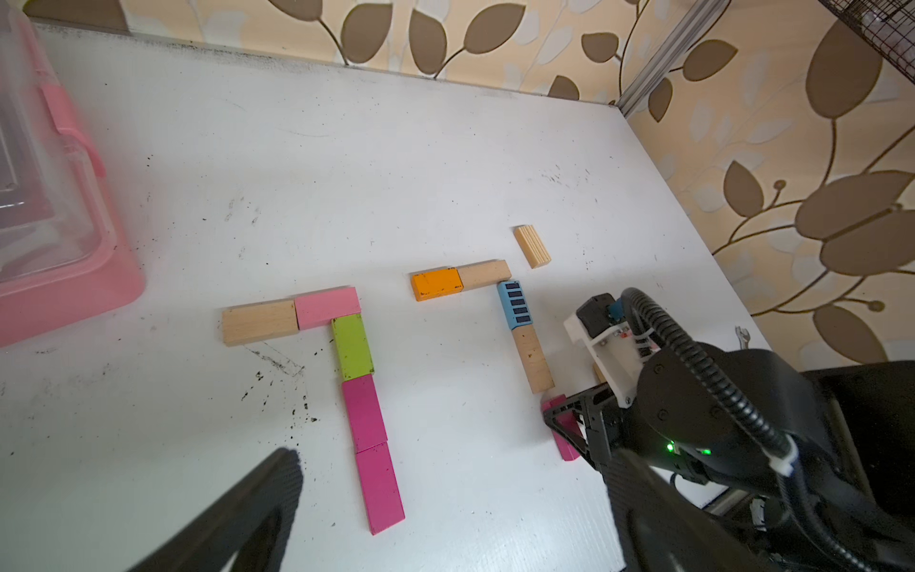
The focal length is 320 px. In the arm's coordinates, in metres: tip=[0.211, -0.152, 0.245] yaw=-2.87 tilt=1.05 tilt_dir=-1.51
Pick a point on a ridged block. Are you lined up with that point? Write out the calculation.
Ridged block: pixel (532, 245)
Where the gripper would land if lowered vertically: (365, 482)
Error right in the picture ≈ 0.192 m
Error up in the picture ≈ 0.276 m
Picture right, in the arm's axes = (cos(yaw), sin(yaw)) = (cos(-2.87), sin(-2.87)) = (-0.963, -0.268)
Picture up, in the arm's axes = (-sin(yaw), cos(yaw)) = (0.268, -0.963)
Move = error right × picture right + error up × picture up = 0.192 × (-0.963, -0.268) + 0.276 × (0.268, -0.963) = (-0.111, -0.317) m
Goal = tip + move = (0.211, -0.152) + (-0.111, -0.317) = (0.100, -0.469) m
Distance to move = √((-0.111)² + (-0.317)²) = 0.336 m
Lined up (within 0.02 m)? 0.336 ≥ 0.02, so no
